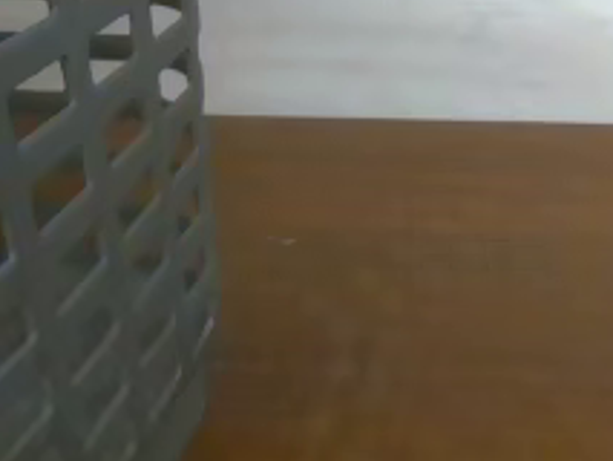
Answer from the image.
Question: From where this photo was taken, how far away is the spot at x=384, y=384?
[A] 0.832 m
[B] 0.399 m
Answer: [B] 0.399 m

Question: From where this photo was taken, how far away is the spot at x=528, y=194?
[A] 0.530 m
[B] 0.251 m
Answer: [A] 0.530 m

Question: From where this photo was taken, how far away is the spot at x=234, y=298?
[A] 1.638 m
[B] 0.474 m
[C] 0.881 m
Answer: [B] 0.474 m

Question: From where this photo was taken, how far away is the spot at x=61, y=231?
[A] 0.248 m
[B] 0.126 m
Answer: [A] 0.248 m

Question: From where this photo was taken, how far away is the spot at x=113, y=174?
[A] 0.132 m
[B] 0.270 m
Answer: [B] 0.270 m

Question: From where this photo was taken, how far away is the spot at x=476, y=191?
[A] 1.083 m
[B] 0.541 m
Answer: [B] 0.541 m

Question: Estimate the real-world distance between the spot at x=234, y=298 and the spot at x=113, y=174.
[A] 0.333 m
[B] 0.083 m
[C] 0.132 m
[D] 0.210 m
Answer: [D] 0.210 m

